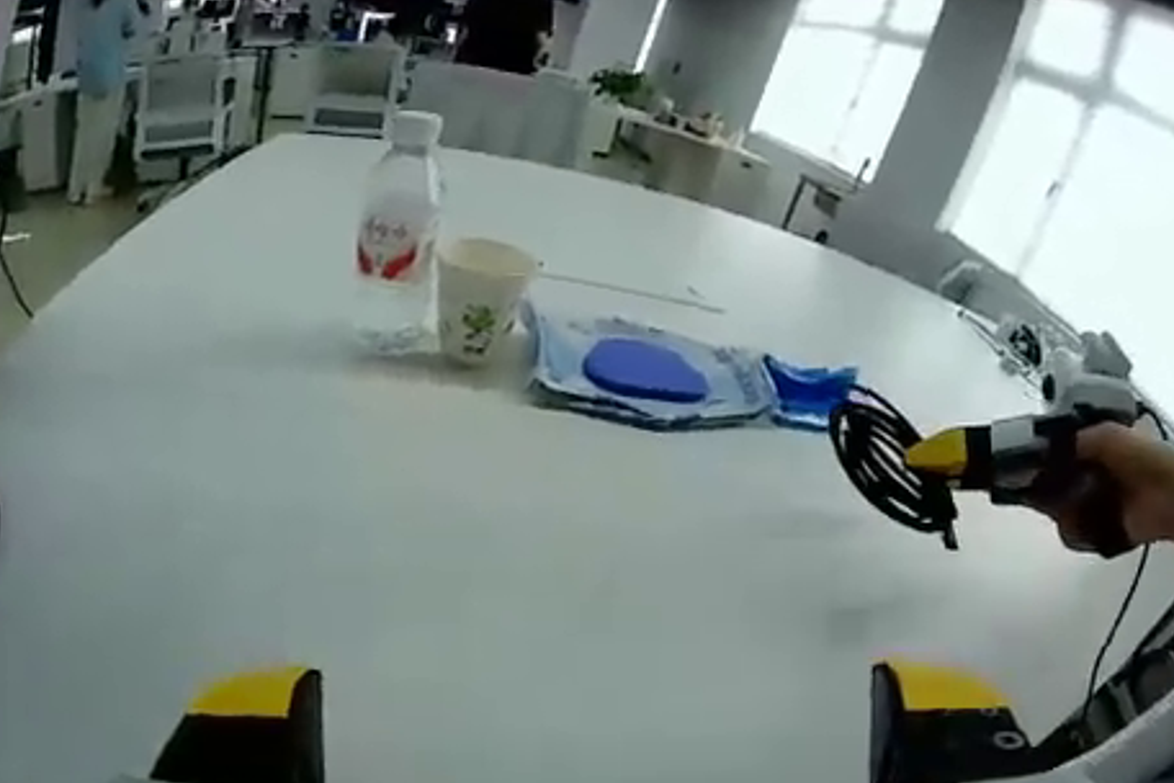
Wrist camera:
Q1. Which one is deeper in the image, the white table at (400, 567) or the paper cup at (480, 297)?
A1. Farther: the paper cup

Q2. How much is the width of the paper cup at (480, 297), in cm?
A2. Best guess: 5.9cm.

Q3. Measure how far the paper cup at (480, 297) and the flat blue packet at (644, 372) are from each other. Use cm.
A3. Around 15.2cm.

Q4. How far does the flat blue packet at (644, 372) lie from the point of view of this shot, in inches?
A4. Looks like 17.4in.

